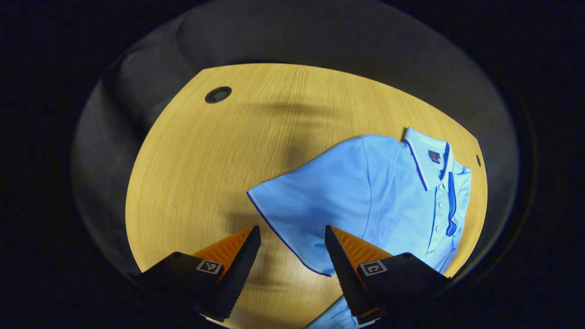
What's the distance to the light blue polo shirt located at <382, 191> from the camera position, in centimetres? around 15.6 cm
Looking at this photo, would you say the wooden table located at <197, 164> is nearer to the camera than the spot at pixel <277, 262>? no
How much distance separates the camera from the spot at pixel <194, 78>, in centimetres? around 24.3 cm
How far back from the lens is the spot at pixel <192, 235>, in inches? around 5.1 in
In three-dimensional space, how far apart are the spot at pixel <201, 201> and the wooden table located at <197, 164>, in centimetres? around 5.5 cm
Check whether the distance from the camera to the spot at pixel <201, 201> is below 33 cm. yes
